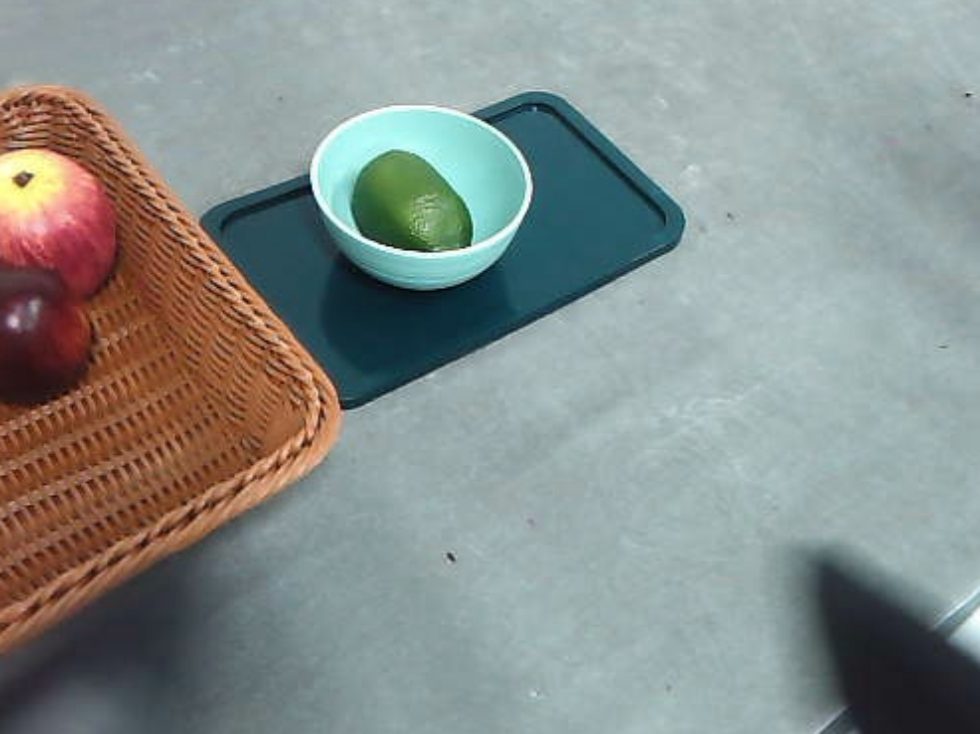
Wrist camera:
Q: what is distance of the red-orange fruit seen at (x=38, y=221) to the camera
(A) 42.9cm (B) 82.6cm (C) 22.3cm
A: (A)
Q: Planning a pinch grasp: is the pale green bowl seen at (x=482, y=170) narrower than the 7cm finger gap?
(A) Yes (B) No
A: (B)
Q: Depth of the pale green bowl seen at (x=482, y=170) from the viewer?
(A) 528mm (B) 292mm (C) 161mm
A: (A)
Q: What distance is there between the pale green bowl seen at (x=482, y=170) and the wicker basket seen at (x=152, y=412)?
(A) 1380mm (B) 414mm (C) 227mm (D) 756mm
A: (C)
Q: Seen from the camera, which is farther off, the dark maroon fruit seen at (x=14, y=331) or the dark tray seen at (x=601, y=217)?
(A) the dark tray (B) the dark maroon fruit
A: (A)
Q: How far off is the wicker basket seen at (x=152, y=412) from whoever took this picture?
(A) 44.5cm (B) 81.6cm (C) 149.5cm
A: (A)
